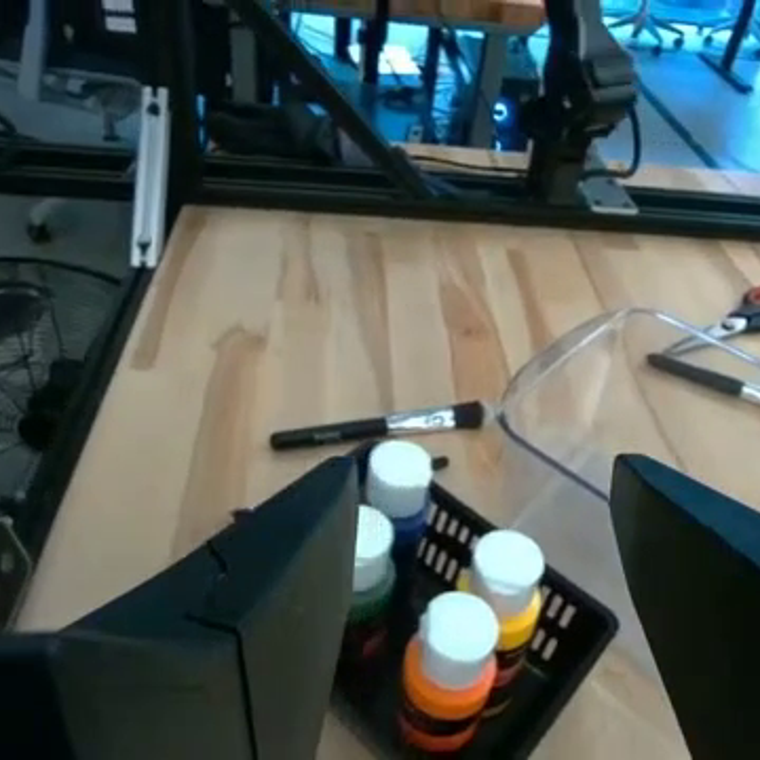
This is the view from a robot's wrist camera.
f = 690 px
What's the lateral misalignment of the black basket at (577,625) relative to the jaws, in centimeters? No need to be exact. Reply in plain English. The lateral shift required before the jaws line up with the black basket at (577,625) is 5 centimeters to the right.
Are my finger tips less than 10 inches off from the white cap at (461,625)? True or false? true
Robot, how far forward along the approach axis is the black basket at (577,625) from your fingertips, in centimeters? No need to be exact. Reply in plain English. In the pointing direction, the distance still to close between the jaws and the black basket at (577,625) is 16 centimeters.
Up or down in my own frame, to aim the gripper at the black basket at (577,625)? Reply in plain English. In the gripper's own frame, the vertical direction toward the black basket at (577,625) is down.
